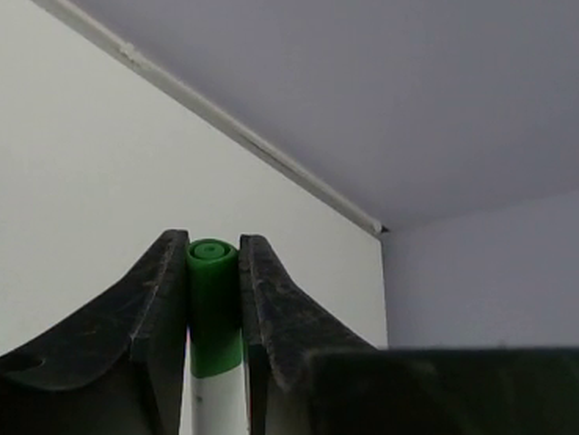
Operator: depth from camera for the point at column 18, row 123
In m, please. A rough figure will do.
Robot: about 0.45 m
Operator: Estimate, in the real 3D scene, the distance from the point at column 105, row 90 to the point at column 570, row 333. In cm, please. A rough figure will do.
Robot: about 64 cm
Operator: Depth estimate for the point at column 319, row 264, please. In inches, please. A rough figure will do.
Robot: about 31 in
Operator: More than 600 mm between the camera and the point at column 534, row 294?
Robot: yep
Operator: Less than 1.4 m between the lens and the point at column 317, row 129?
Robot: yep
